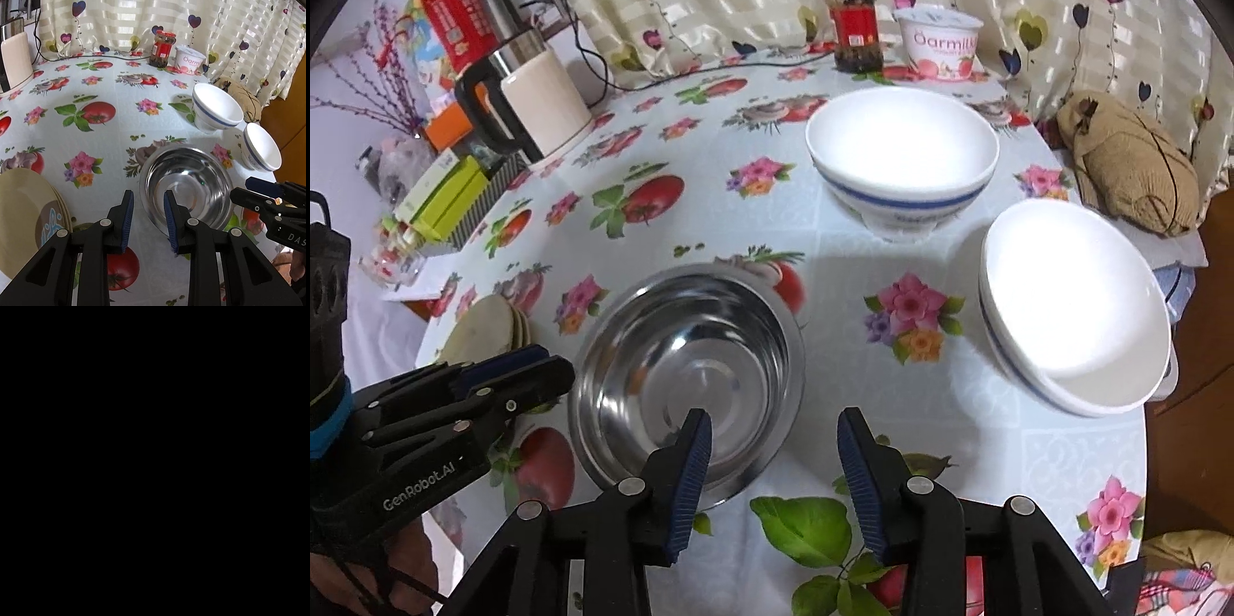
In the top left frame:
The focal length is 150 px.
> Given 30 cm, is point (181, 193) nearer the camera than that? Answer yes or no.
Yes
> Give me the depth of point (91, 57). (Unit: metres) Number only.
0.421
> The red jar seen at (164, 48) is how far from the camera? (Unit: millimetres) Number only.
377
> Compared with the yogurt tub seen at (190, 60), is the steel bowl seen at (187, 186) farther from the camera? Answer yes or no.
No
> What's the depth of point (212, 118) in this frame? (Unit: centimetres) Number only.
22.3
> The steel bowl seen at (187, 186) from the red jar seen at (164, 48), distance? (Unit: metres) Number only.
0.422
